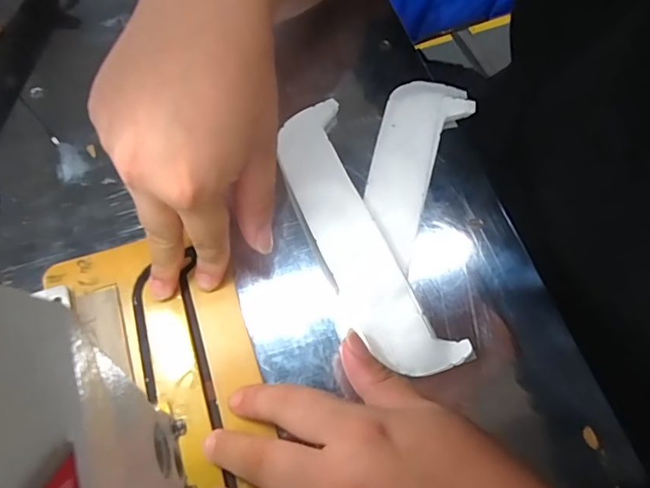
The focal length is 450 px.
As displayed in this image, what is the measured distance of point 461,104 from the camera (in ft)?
1.095

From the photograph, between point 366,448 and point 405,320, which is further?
point 405,320

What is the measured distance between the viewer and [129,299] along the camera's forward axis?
0.902 ft

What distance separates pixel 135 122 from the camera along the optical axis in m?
0.200

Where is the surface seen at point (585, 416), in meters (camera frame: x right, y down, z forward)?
(0.192, 0.128, 0.356)

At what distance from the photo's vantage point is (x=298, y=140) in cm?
31.9

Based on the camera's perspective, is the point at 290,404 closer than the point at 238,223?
Yes

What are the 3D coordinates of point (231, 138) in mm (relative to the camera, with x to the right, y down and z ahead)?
(-44, -50, 209)

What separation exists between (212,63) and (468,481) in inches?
8.03

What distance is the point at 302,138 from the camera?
31.9 centimetres

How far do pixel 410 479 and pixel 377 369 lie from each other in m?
0.062

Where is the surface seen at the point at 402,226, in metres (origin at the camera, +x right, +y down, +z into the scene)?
(0.049, -0.011, 0.295)

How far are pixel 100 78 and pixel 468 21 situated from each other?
2.137 ft

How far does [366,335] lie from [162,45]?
0.605 ft

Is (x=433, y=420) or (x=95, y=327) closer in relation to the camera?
(x=433, y=420)

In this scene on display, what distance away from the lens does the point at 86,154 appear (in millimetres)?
315

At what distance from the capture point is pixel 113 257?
11.14 inches

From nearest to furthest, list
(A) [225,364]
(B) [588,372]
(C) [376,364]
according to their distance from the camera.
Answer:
(C) [376,364] < (A) [225,364] < (B) [588,372]

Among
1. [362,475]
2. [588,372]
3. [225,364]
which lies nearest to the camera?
[362,475]

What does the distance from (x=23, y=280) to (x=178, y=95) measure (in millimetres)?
185

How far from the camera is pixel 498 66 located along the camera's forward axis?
1.181 m

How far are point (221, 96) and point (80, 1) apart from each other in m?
0.290

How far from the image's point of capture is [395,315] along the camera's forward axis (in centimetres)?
26.8
